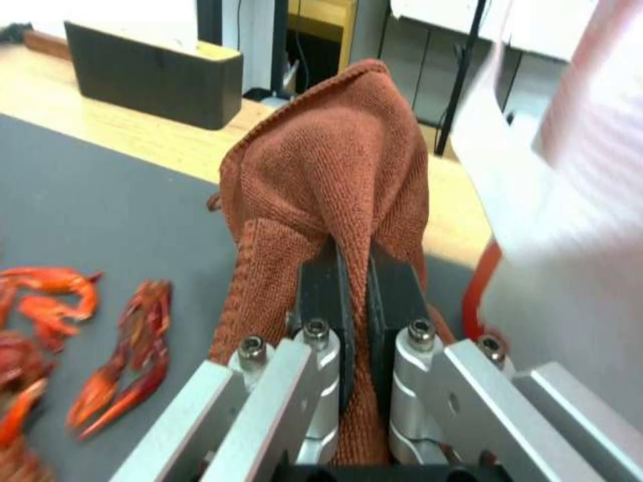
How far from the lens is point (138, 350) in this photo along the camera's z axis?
0.725 ft

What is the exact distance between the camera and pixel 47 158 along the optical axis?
38.2cm

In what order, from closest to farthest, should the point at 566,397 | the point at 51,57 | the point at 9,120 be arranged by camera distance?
the point at 566,397, the point at 9,120, the point at 51,57

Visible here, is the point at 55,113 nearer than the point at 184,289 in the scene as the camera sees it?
No

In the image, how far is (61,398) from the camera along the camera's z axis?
0.663 ft

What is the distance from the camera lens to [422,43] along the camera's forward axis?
7.592 feet

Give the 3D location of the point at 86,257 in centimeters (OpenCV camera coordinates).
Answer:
(-20.9, 0.9, 28.6)

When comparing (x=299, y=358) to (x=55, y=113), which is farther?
(x=55, y=113)

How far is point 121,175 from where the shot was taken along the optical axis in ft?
1.262

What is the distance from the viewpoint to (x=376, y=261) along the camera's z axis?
115 millimetres

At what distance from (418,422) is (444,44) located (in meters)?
2.581

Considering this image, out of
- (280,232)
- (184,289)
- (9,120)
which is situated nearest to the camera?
(280,232)

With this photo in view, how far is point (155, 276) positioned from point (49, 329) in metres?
0.077

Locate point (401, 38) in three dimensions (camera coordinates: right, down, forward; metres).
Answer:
(0.575, -1.113, 2.338)

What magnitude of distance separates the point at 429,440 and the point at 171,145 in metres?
0.469

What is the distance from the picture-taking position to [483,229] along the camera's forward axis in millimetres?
443

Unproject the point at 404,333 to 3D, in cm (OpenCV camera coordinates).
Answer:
(2.3, 1.9, 9.0)

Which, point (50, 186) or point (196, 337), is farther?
point (50, 186)

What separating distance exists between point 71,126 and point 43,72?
0.208m

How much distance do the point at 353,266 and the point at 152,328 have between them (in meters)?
0.177

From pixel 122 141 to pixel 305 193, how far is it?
1.351 feet

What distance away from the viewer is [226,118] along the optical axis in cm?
54.5

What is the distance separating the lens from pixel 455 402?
0.075 m
